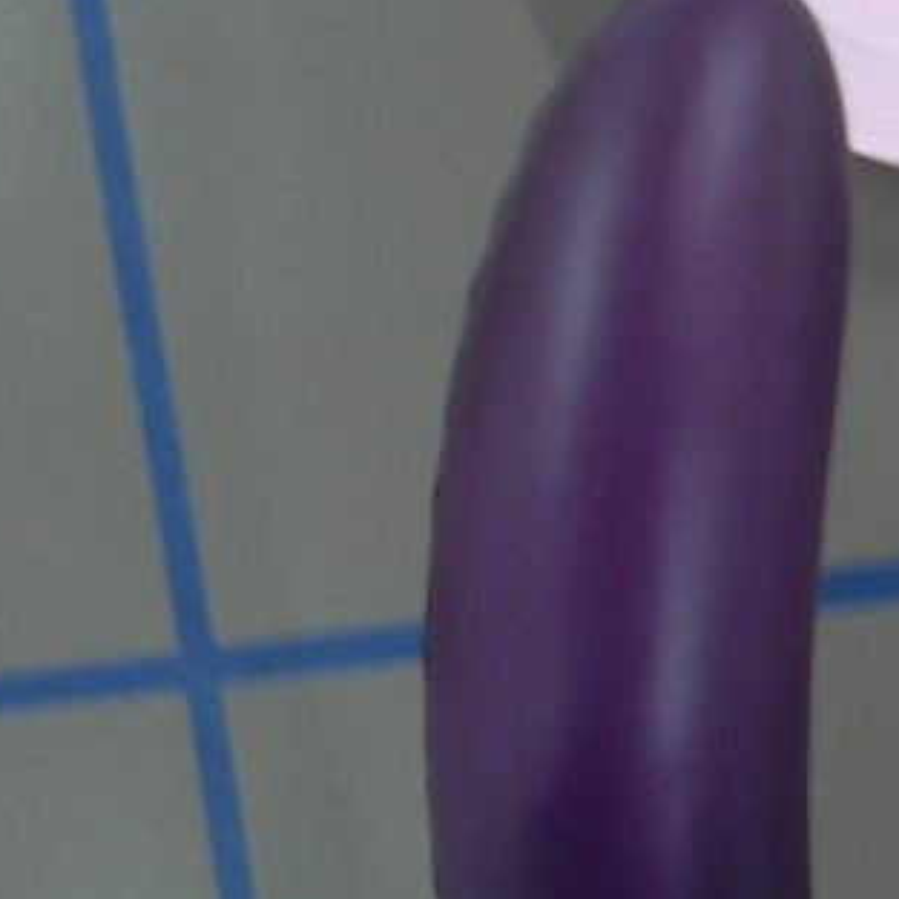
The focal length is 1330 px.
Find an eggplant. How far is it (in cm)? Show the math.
Position in the image: (641, 406)
Edge pixels: (434, 521), (819, 538)
Apparent size = sqrt((819 - 434)**2 + (538 - 521)**2) = 385 px
Real size ~ 3.3 cm
Distance = focal length * real size / apparent size = 1330 * 3.3 / 385 = 11.4 cm
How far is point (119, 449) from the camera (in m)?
0.354
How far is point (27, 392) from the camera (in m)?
0.359
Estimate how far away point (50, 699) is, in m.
0.361
